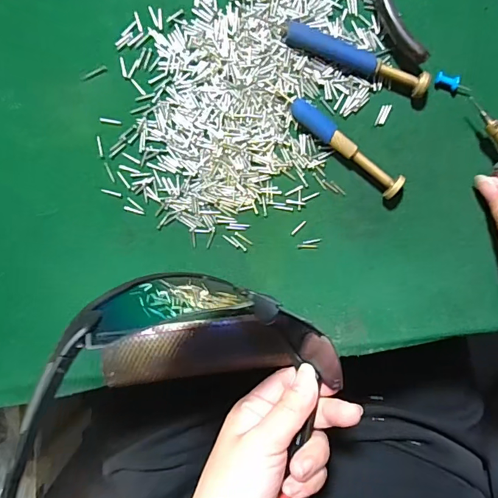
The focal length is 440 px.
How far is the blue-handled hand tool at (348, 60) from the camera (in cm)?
25.2
